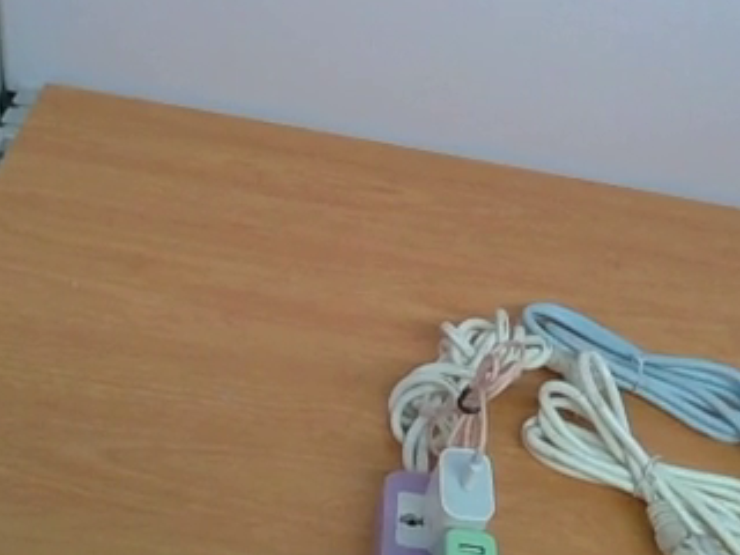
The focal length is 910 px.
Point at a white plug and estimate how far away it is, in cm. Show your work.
Location: (461, 486)
Endpoints: (459, 449), (459, 528)
Size in the image = 528 - 449 = 79 px
Real size ≈ 4.3 cm
Distance = focal length * real size / size in the image = 910 * 4.3 / 79 = 49.5 cm
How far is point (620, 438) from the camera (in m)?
0.552
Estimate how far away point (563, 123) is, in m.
0.781
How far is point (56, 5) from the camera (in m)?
0.734
